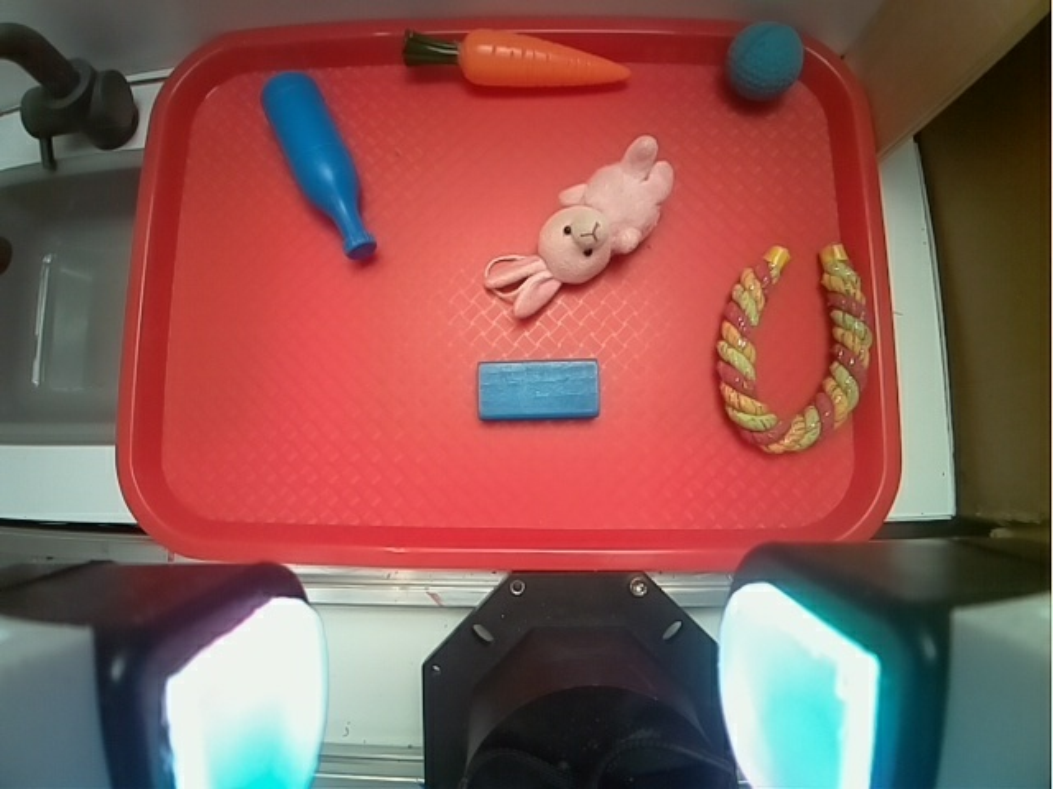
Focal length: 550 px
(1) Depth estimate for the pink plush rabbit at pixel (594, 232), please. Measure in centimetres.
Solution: 27.6
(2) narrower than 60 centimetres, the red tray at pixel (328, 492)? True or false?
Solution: True
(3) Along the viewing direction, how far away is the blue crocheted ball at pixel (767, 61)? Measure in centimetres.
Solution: 28.1
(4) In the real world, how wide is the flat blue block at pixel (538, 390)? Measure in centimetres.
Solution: 3.1
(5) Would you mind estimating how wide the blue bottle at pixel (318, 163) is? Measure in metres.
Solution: 0.034
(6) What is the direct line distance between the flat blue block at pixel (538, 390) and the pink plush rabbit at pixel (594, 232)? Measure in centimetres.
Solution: 8.6
